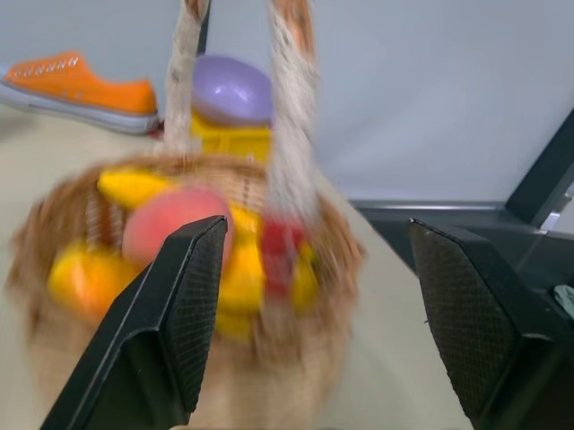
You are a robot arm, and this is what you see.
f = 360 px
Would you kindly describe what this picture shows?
A blurry woven basket of yellow and pinkish fruit-like items sits on a pale surface in front of dark gripper fingers, with an orange shoe and a purple bowl behind it.
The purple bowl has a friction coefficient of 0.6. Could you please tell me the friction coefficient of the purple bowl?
The purple bowl's friction coefficient is 0.6.
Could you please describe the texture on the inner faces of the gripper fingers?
The inner faces of the dark fingers have a fine, ridged or grid-like texture.
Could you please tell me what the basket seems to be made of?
The basket seems to be made of a woven natural material, such as wicker.
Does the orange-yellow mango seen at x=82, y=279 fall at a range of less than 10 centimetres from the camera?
no
